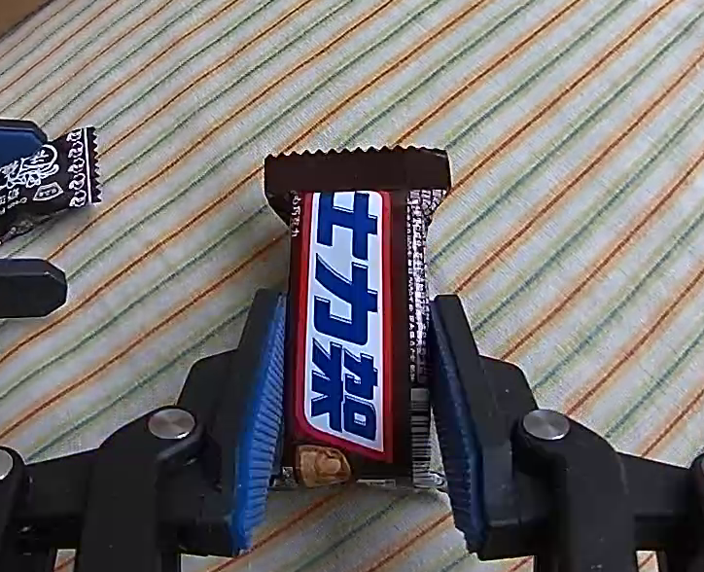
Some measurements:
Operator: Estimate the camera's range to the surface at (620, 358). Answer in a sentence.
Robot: The depth is 12.2 cm.
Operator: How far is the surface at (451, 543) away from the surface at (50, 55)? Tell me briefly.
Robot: Roughly 19.4 cm.
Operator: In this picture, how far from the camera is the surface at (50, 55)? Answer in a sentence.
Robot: I'd estimate 18.0 cm.
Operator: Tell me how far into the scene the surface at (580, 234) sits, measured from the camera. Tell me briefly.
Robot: Approximately 13.1 cm.
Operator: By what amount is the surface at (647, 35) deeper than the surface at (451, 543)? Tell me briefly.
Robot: 2.4 cm, approximately.
